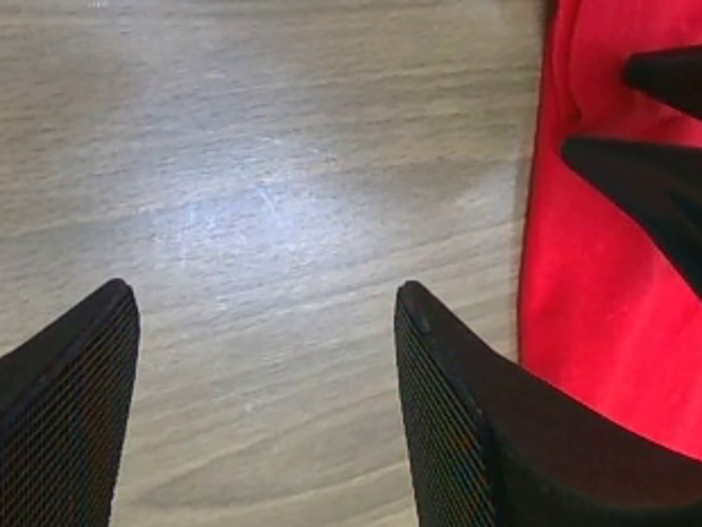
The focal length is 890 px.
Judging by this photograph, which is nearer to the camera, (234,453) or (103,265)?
(103,265)

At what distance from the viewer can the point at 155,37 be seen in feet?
0.639

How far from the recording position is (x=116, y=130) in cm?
19.8

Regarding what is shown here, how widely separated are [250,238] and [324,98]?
4.0 cm

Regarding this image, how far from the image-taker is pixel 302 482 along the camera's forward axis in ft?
0.848

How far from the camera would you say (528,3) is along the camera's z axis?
0.240m

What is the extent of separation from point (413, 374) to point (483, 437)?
0.138 feet

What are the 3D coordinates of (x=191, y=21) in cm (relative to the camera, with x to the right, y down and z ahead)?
(-3.7, -5.5, 19.7)

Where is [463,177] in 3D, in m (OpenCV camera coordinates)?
(0.031, -0.024, 0.249)

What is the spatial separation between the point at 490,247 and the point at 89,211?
118mm

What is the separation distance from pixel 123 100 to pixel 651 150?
125 mm

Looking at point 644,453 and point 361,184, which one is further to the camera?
point 361,184

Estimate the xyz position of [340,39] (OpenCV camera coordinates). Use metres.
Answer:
(-0.003, -0.056, 0.217)

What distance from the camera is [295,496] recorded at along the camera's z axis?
25.9 centimetres

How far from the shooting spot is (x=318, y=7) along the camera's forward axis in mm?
211

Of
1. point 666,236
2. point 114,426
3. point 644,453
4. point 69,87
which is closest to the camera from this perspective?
point 644,453

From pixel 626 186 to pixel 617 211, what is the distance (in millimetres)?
46

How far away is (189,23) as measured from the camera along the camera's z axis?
197 millimetres

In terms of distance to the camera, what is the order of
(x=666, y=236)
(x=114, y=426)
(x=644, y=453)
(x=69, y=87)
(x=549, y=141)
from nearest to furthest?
1. (x=644, y=453)
2. (x=114, y=426)
3. (x=69, y=87)
4. (x=666, y=236)
5. (x=549, y=141)

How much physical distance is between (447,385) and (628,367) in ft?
0.700

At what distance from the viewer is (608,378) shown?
29.3 centimetres

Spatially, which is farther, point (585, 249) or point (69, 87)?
point (585, 249)

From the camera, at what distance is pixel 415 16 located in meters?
0.225
